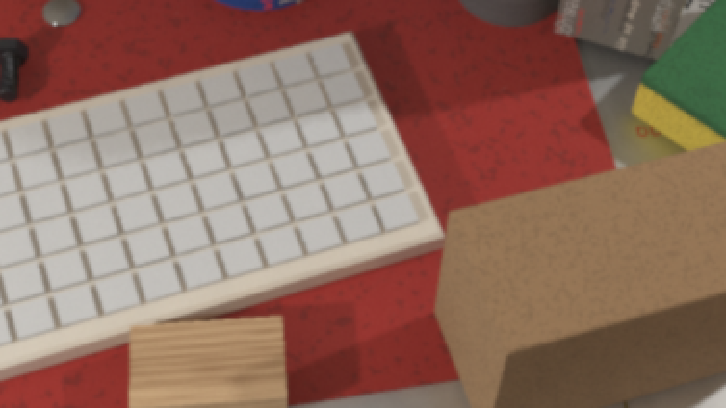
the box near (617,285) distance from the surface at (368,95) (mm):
191
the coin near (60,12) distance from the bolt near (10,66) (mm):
48
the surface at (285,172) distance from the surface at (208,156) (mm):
38
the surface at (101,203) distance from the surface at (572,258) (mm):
227
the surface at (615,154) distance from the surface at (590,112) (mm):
27
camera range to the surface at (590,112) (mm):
711
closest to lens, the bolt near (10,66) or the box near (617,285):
box
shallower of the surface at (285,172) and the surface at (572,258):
surface at (572,258)
